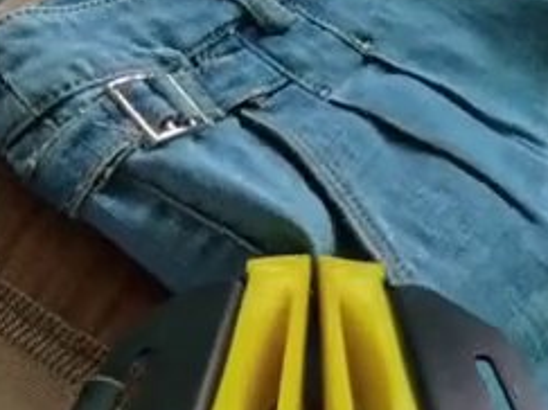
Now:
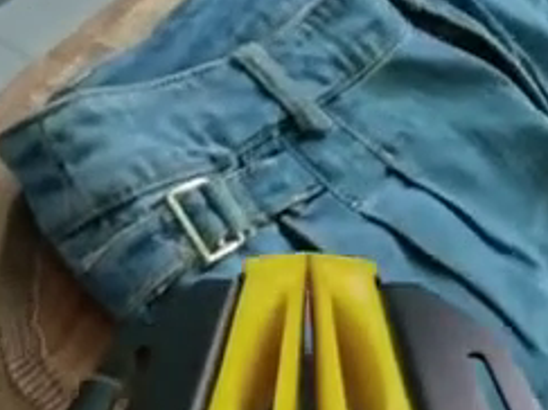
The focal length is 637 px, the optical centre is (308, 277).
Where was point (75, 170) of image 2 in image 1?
[12, 77]
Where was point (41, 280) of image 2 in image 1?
out of view
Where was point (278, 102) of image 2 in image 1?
[234, 2]
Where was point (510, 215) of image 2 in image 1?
[514, 96]
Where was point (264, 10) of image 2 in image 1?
out of view
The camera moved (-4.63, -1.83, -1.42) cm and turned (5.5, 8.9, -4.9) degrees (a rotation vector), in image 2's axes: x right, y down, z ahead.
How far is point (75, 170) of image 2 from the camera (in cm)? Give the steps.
In image 1: (12, 77)
Lens distortion: too large to triangulate
Depth by eye ≈ 19.7 cm
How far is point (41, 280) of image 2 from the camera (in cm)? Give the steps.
In image 1: out of view, so can't triangulate
Depth by eye ≈ 19.5 cm
